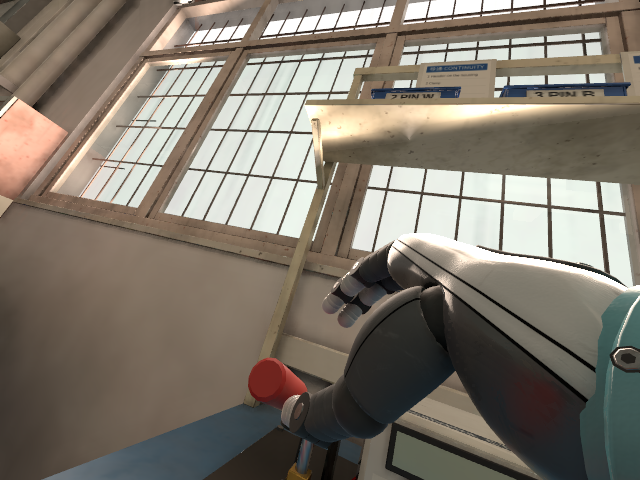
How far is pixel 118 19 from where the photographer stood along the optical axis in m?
1.987

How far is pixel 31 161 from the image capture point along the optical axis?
1.323 metres

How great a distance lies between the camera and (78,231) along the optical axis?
1071 mm

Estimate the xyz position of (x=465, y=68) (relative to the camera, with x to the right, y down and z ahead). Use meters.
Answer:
(0.476, -0.561, 0.810)

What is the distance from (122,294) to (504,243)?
1.915 meters

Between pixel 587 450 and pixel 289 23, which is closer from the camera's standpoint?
pixel 587 450

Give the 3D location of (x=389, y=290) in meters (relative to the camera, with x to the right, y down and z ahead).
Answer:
(0.051, 0.037, 0.181)

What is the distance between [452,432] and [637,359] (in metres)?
0.303

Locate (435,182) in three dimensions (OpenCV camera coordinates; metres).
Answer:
(0.817, -0.407, 1.753)

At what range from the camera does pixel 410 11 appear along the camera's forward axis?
2.594 m

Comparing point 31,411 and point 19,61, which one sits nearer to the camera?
point 31,411

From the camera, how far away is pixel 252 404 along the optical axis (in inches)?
22.48

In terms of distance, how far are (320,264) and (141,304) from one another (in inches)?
25.04

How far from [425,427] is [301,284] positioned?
0.505 m

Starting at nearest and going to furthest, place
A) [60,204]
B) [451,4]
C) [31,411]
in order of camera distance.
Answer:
1. [31,411]
2. [60,204]
3. [451,4]

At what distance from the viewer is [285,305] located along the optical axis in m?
0.646

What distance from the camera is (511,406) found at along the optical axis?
5.1 cm

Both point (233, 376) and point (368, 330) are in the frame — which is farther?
point (233, 376)

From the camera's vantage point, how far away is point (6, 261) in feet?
3.634

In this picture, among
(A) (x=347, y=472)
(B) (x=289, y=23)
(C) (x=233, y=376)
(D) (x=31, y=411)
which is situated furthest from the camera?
(B) (x=289, y=23)

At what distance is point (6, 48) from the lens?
173.4cm

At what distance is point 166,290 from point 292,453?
2.199 feet

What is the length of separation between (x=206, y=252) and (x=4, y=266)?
1.031 metres
